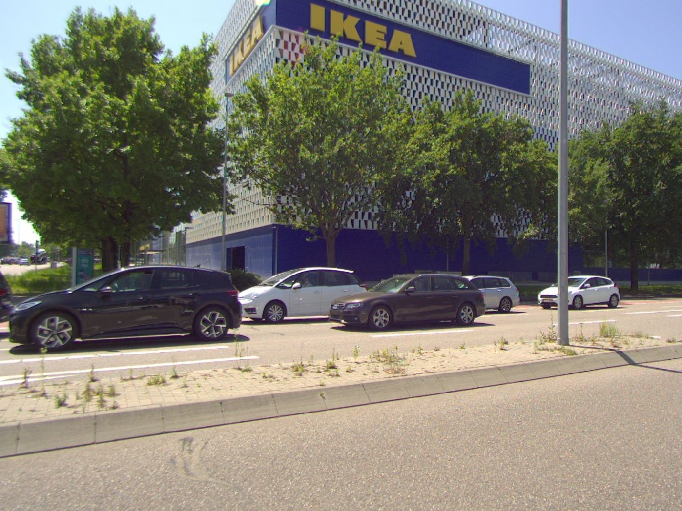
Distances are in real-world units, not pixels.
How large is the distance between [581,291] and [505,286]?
4.52 meters

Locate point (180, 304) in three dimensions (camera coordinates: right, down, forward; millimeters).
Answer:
(-3184, 950, 9749)

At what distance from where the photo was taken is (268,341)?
932cm

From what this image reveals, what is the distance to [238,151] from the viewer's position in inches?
1042

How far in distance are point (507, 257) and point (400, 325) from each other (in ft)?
149

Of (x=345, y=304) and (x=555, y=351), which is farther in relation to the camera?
(x=345, y=304)

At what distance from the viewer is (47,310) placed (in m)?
8.74

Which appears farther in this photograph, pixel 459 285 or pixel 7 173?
pixel 7 173

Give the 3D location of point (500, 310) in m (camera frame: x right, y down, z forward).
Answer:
(5.90, 1.96, 17.48)

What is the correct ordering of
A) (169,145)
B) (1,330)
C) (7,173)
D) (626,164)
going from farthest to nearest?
(626,164) > (169,145) > (7,173) > (1,330)

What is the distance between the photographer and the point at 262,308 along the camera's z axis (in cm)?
1402

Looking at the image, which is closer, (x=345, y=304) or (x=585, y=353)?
(x=585, y=353)

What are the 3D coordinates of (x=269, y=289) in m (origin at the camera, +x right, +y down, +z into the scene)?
(-2.06, 0.96, 14.08)

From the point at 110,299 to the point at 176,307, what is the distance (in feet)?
3.90

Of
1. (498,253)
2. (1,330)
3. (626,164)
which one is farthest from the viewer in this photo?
(498,253)

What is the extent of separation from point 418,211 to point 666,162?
1028 inches

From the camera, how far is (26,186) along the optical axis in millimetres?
24279

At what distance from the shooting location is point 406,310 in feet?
40.3

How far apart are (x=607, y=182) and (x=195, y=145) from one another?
3482cm

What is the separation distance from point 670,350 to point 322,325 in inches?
289

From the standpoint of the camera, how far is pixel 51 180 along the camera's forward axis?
23954 mm

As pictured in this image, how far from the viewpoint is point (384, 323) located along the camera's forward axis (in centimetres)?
1238

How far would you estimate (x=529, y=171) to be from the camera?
28.2 m
